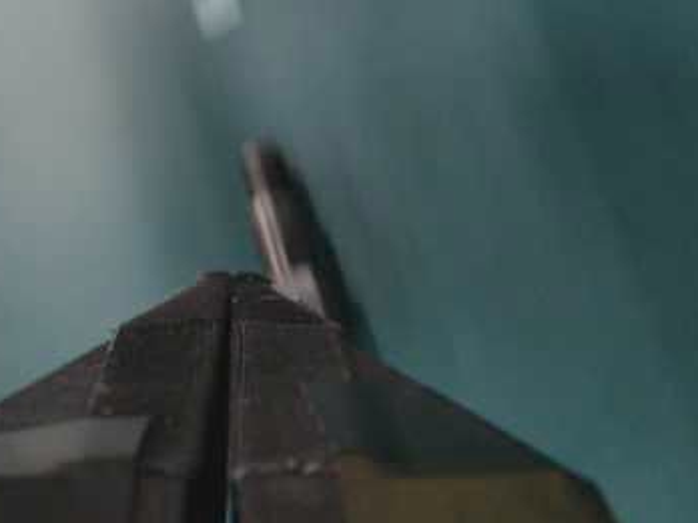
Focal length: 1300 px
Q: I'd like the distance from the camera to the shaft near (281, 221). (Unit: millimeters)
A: 325 millimeters
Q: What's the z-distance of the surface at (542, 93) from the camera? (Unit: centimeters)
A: 32.9 centimeters
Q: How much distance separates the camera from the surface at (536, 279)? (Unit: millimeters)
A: 314 millimeters
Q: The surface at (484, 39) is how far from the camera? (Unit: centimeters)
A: 33.7 centimeters
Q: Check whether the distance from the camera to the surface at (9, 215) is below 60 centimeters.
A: yes
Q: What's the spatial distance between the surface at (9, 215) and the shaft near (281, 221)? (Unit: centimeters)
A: 7.5 centimeters
